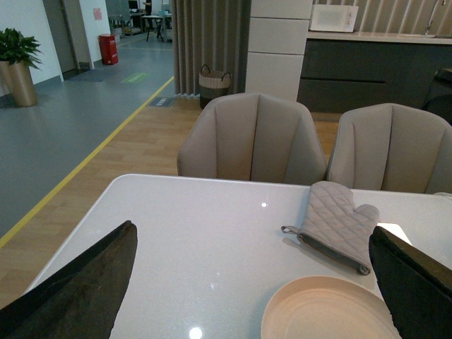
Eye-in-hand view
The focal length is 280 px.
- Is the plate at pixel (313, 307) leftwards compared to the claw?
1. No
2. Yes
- 1
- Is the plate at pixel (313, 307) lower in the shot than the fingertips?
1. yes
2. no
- 1
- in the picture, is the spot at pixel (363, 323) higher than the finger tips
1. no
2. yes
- 1
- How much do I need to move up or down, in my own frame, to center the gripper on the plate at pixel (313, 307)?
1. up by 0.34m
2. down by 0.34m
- 2
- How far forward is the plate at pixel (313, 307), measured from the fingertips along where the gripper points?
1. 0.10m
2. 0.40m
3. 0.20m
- 3
